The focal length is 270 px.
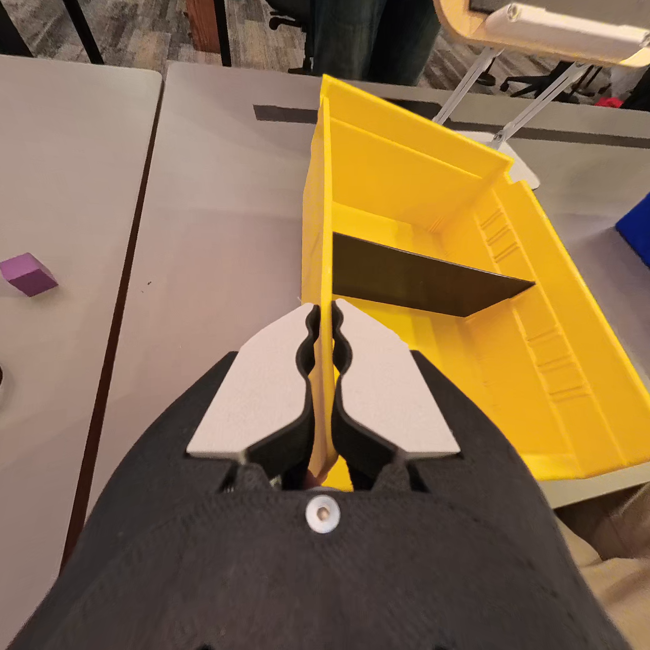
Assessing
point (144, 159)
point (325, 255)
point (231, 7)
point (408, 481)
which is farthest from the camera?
point (231, 7)

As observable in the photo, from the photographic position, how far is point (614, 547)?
285 millimetres

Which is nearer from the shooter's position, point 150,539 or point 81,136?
point 150,539

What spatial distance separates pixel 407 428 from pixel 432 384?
0.061 ft

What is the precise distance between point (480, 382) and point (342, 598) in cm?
26.1

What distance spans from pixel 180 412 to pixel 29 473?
0.750ft

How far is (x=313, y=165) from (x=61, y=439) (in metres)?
0.294

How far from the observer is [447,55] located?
2839mm

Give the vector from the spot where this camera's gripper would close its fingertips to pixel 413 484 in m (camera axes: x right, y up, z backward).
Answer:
(0.019, -0.045, 0.083)

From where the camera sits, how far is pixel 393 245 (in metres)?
0.307

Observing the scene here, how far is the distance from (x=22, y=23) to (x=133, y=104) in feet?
9.237

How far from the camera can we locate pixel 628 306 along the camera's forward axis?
35.6 centimetres

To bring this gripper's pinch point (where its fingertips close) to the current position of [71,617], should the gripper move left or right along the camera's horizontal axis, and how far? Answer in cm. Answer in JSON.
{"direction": "left", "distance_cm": 3.6}

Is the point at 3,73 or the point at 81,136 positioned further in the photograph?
the point at 3,73

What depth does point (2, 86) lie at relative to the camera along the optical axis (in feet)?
1.316

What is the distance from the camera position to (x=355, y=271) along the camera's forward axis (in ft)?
0.717

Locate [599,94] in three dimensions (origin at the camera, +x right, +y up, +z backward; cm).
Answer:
(294.4, 247.5, -292.6)

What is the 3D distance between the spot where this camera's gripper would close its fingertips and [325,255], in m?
0.027

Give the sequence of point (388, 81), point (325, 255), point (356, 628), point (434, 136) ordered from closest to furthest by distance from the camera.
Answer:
1. point (356, 628)
2. point (325, 255)
3. point (434, 136)
4. point (388, 81)

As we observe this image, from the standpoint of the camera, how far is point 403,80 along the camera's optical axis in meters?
0.761

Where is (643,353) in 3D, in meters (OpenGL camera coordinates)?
(0.374, -0.034, -0.321)

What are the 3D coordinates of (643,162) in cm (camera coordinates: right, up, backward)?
(67.5, 34.4, -57.8)

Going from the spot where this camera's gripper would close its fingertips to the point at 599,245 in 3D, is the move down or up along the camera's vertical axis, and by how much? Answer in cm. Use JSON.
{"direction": "up", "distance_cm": 11.0}

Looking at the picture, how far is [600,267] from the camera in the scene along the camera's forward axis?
38.7 cm

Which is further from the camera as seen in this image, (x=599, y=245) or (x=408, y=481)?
(x=599, y=245)

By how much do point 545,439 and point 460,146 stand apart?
274 millimetres

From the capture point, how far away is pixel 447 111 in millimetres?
409
